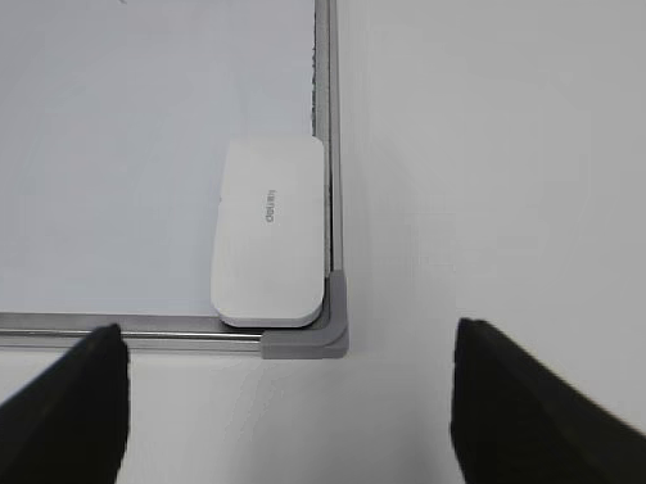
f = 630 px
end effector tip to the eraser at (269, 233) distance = 258 millimeters
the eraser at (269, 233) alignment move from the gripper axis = 7 millimeters to the left, then 83 millimeters down
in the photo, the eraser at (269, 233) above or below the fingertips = above
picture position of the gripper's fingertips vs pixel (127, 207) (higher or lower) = lower
